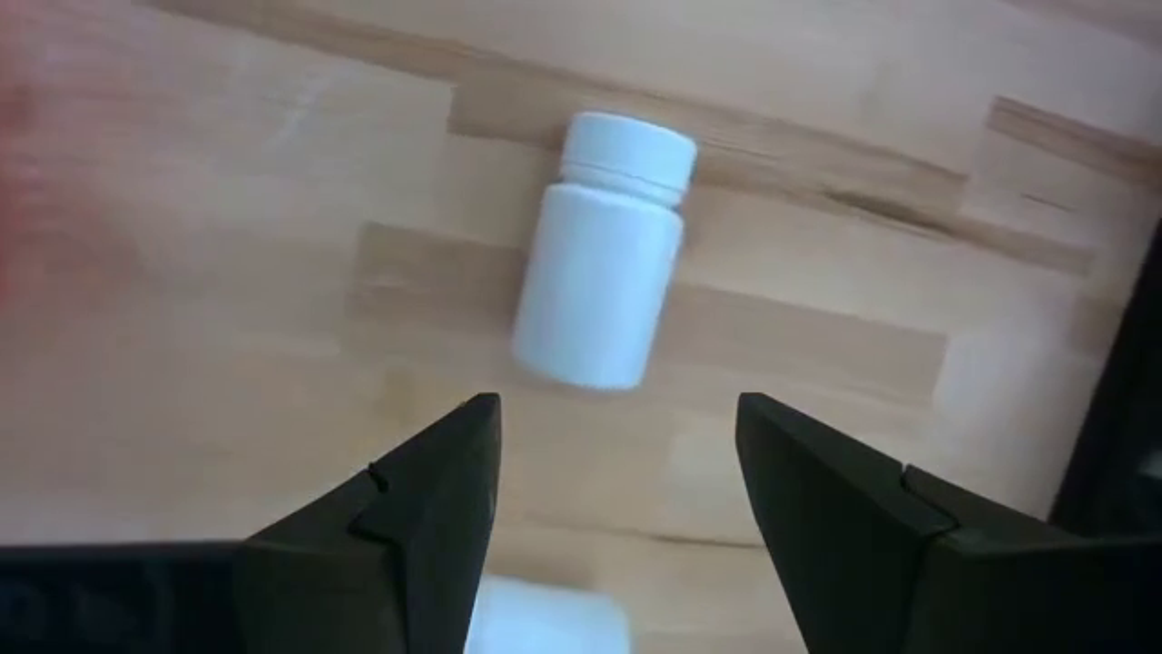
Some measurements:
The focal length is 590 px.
Guess the length of the white bottle at (607,244). (Unit: cm)
Around 7.6 centimetres long.
Judging by the image, how wide do you think the white bottle at (607,244) is in cm?
Best guess: 4.1 centimetres.
Need depth of the white bottle at (607,244) from the camera. (Unit: cm)
Roughly 16.6 centimetres from the viewpoint.
